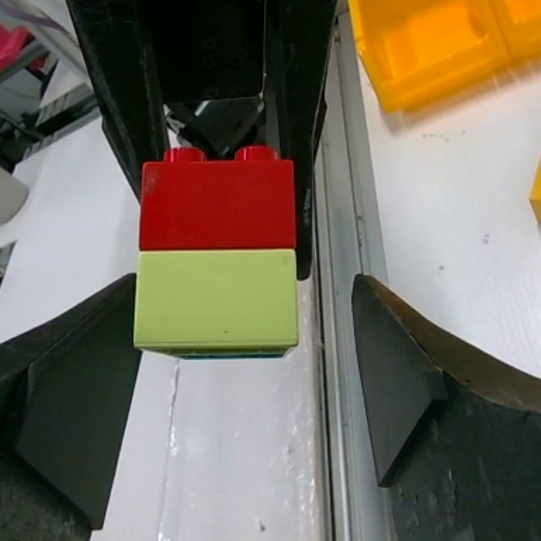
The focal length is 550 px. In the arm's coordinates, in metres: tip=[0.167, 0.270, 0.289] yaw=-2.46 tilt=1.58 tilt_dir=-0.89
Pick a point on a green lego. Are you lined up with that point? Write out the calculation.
Green lego: pixel (205, 302)
Where the gripper would land if lowered vertically: (489, 507)
Error right in the picture ≈ 0.012 m (as if seen from straight overhead; perspective puts the point's pixel left of the landing spot)
Error up in the picture ≈ -0.026 m (as if seen from straight overhead; perspective puts the point's pixel above the landing spot)
Picture right, in the arm's axes = (cos(yaw), sin(yaw)) = (cos(-2.46), sin(-2.46)) = (-0.777, -0.630)
Picture up, in the arm's axes = (-sin(yaw), cos(yaw)) = (0.630, -0.777)
Move = error right × picture right + error up × picture up = 0.012 × (-0.777, -0.630) + (-0.026) × (0.630, -0.777) = (-0.026, 0.013) m
Target = tip + move = (0.167, 0.270) + (-0.026, 0.013) = (0.141, 0.283) m
Length of the move = √((-0.026)² + 0.013²) = 0.029 m
Lined up (within 0.02 m)? 0.029 ≥ 0.02, so no
